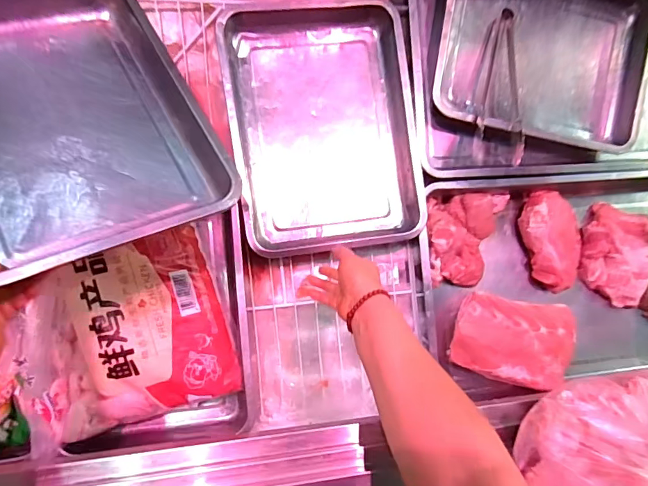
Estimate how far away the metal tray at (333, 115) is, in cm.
68.9
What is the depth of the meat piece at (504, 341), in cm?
74.2
